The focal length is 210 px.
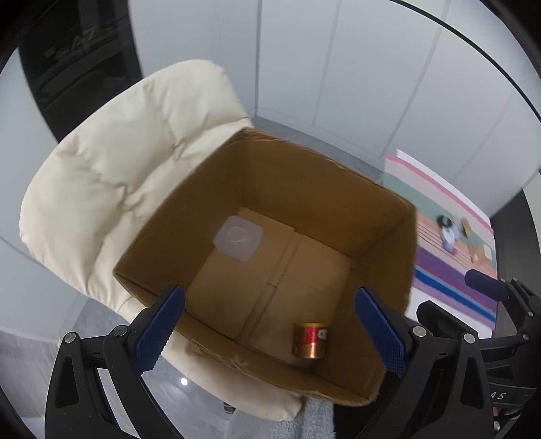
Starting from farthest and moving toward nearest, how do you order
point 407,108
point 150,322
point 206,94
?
point 407,108
point 206,94
point 150,322

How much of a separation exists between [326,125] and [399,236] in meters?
1.098

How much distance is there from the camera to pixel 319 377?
26.8 cm

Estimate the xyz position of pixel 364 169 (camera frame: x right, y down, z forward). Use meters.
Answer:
(0.598, -0.370, 1.172)

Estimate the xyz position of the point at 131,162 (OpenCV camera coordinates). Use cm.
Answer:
(-24.3, -11.6, 29.5)

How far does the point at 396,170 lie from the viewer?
0.540 m

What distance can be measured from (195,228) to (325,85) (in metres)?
1.090

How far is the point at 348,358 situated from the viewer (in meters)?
0.233

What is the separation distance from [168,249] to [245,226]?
7.43 inches

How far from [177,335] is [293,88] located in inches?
51.44

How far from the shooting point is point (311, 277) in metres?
0.415

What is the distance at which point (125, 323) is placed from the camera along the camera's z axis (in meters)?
0.693

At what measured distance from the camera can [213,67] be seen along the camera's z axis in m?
0.336

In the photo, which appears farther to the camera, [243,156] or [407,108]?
[407,108]

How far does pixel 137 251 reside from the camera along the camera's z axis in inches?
7.91

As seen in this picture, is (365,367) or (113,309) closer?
(365,367)

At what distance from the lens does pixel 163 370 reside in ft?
2.050
